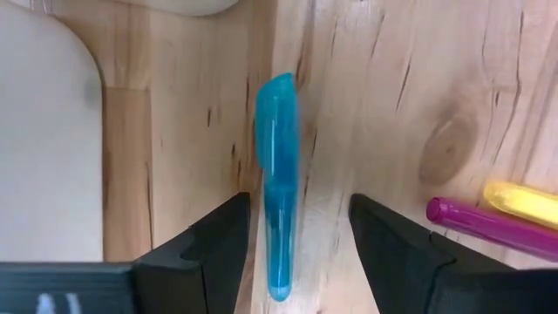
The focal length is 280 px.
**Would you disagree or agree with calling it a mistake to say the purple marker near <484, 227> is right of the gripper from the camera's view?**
disagree

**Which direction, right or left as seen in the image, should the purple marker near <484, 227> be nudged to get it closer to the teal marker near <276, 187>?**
left

